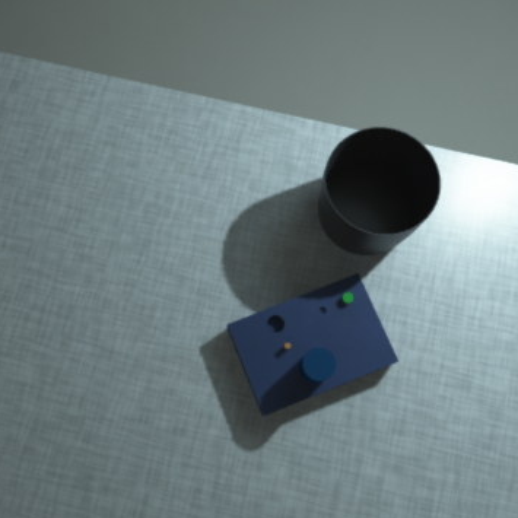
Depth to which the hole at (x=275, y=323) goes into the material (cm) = 1.2
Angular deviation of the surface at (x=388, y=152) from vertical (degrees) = 3
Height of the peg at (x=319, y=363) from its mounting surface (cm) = 4.6
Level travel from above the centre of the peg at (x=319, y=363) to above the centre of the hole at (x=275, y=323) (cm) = 7.7
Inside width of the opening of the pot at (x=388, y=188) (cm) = 14.6
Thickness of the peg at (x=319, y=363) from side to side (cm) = 4.2
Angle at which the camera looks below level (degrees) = 74
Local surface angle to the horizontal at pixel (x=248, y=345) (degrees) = 0
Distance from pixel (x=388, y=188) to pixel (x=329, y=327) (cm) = 23.3
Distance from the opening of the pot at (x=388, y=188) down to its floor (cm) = 11.1
